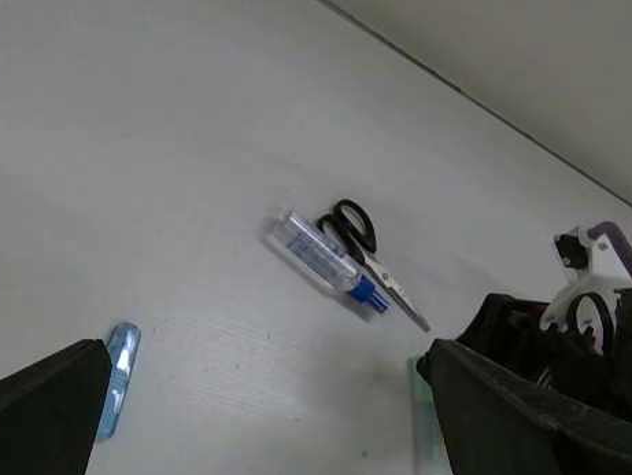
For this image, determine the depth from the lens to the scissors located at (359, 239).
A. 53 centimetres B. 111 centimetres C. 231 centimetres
A

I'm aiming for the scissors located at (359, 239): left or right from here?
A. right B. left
A

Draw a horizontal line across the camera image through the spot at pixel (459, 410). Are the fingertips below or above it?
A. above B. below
A

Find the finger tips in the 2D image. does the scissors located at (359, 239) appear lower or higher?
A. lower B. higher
B

